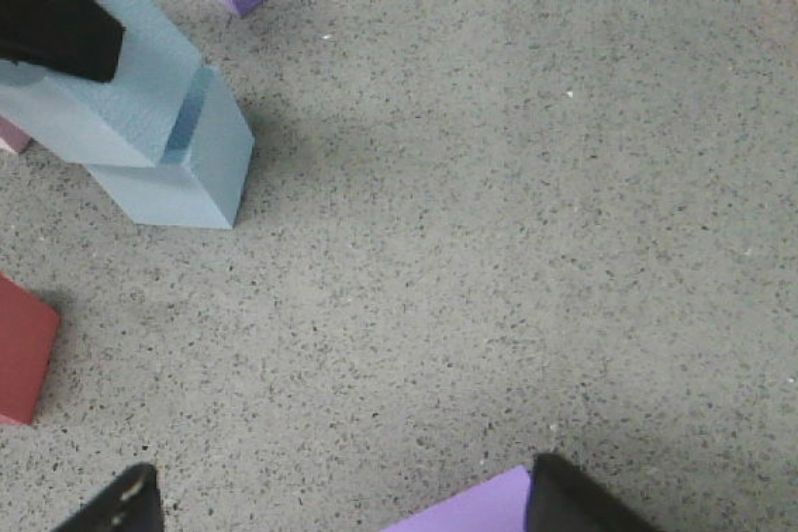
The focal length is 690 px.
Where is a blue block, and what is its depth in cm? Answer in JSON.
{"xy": [196, 186], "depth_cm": 34.5}
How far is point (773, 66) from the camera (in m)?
0.360
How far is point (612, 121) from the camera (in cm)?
36.5
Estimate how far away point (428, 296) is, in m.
0.346
